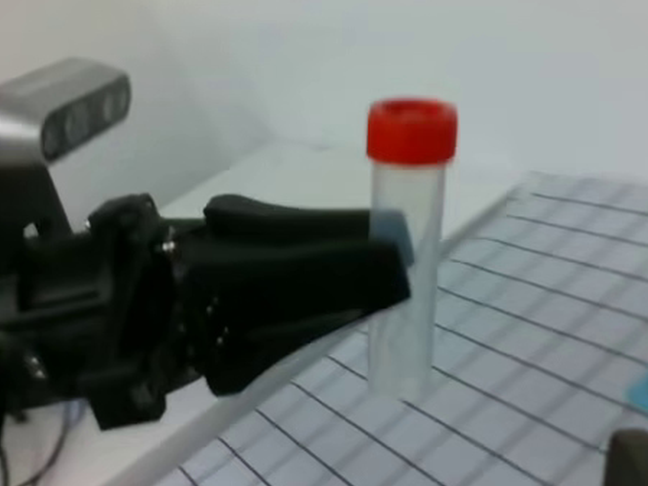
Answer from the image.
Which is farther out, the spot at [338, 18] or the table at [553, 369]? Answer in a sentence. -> Of the two, the spot at [338, 18] and the table at [553, 369], the farther is the spot at [338, 18].
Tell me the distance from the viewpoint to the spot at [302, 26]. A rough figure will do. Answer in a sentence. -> Along the camera's viewing axis, the spot at [302, 26] is 123 centimetres out.
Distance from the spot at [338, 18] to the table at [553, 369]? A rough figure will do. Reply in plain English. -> Straight-line distance, the table at [553, 369] to the spot at [338, 18]: 63 centimetres.
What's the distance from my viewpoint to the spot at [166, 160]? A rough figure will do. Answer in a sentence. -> The estimated depth of the spot at [166, 160] from the camera is 173 centimetres.
